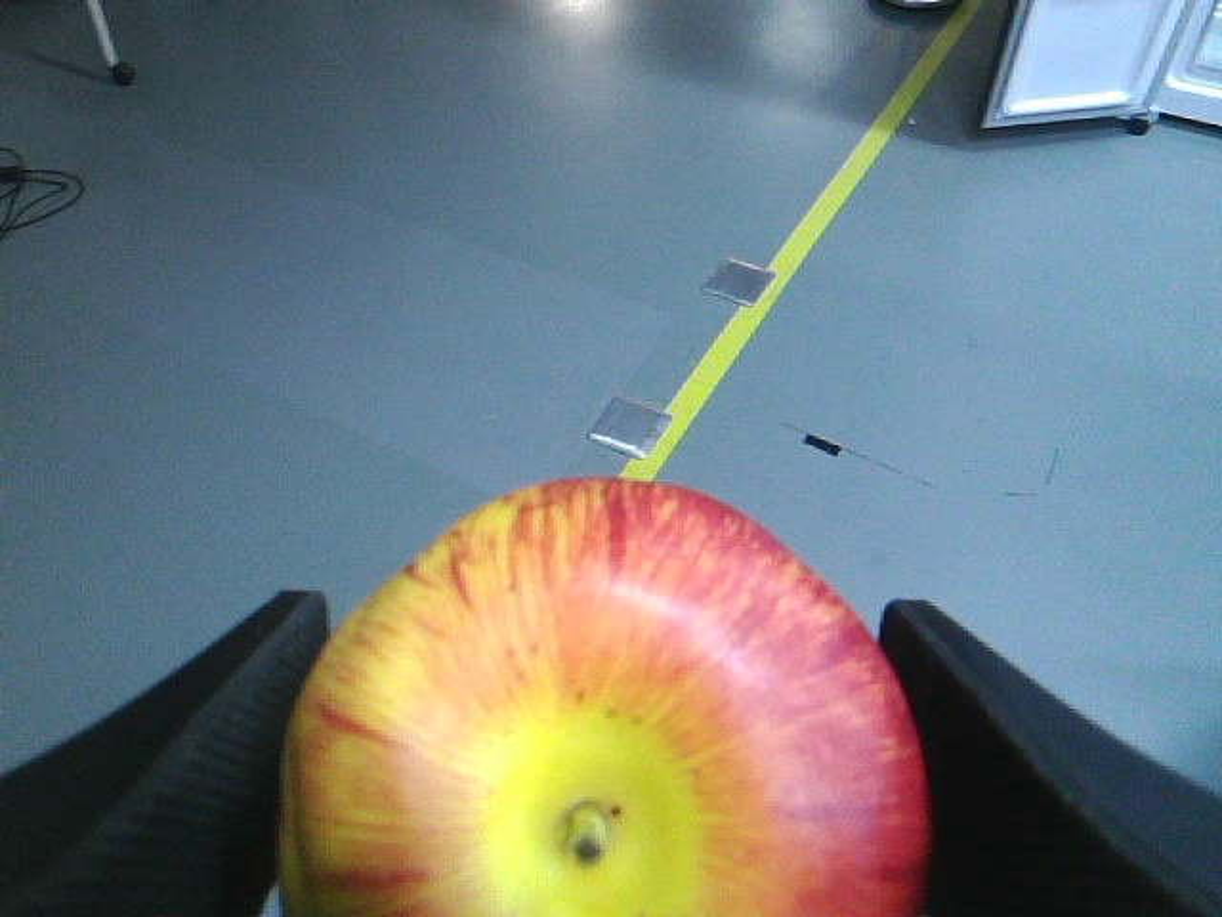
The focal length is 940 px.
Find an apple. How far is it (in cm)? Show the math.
Position in the image: (608, 707)
Edges: (300, 697), (902, 697)
Apparent span = 902 − 300 = 602 px
Actual span ≈ 6.4 cm
Distance = focal length × actual span ÷ apparent span = 940 × 6.4 ÷ 602 = 10.0 cm
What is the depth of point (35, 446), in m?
1.708
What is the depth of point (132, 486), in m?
1.630
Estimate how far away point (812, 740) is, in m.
0.096
